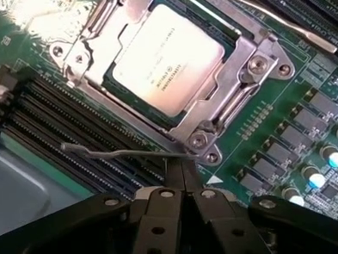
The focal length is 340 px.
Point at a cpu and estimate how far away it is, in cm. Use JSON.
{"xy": [166, 63], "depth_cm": 15.4}
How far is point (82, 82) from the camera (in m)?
0.166
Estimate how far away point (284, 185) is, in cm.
17.0
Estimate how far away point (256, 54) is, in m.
0.151
